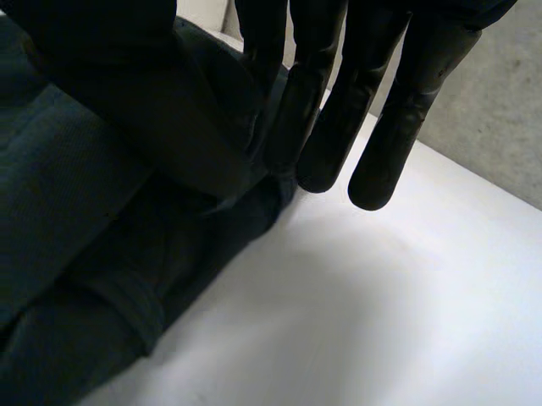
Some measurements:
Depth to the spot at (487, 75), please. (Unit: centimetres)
Depth: 47.7 centimetres.
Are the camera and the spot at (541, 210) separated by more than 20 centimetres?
Yes
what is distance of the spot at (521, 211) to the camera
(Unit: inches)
Somewhere near 16.4 inches.
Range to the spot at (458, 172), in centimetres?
That's 46.7 centimetres.
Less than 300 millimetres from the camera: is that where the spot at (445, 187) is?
No
